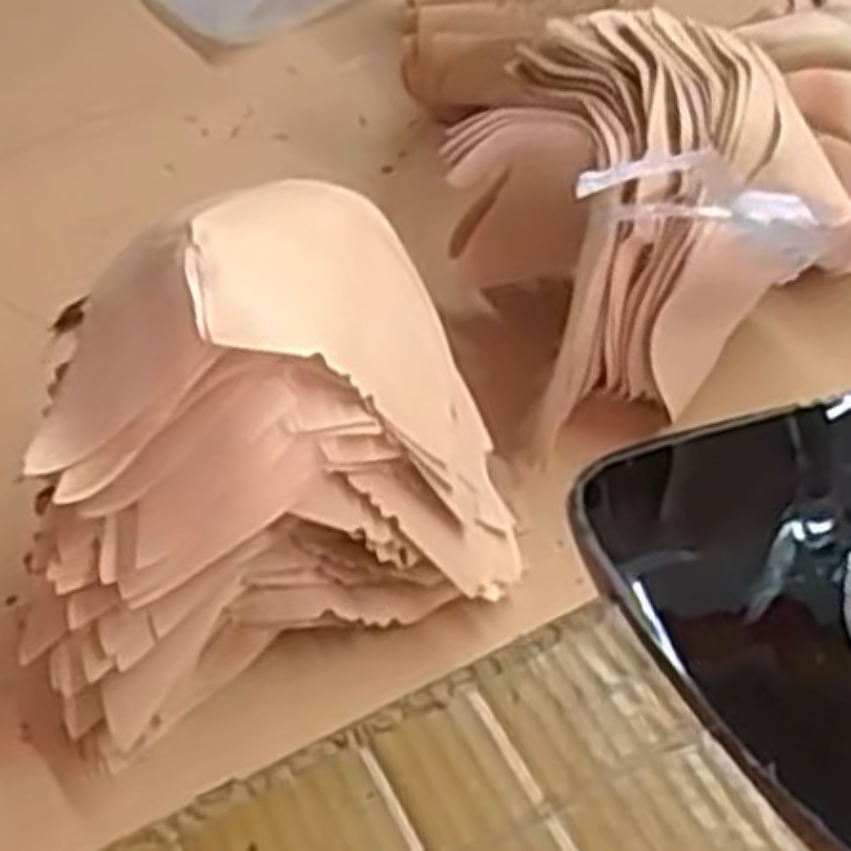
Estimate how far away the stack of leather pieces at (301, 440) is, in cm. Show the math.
Endpoints: (18, 659), (494, 447)
Real size ≈ 15.7 cm
Apparent size = √((494 − 18)² + (659 − 447)²) = 521 px
Focal length ≈ 1310 px
Distance from the camera = focal length × real size ÷ apparent size = 1310 × 15.7 ÷ 521 = 39.5 cm
